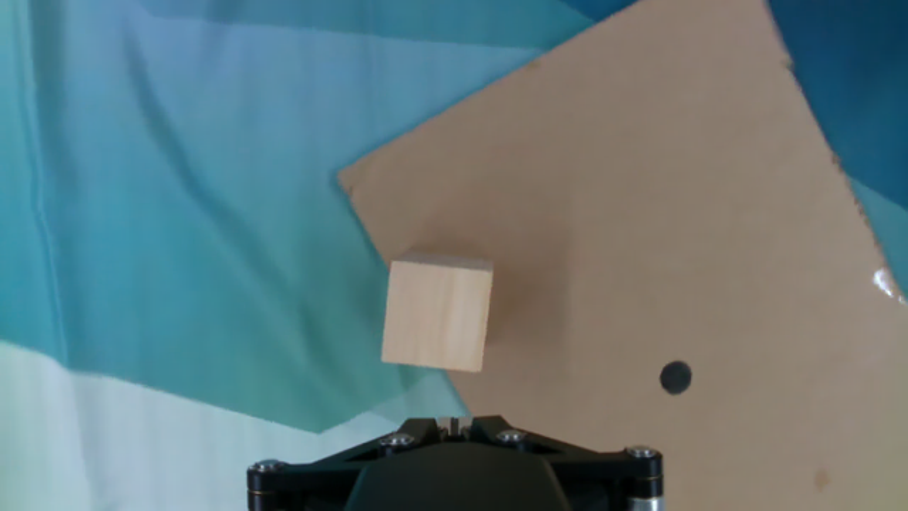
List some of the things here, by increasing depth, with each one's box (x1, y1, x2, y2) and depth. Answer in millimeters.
- wooden cube: [382, 254, 492, 372]; 364 mm
- brown cardboard sheet: [340, 0, 908, 511]; 416 mm

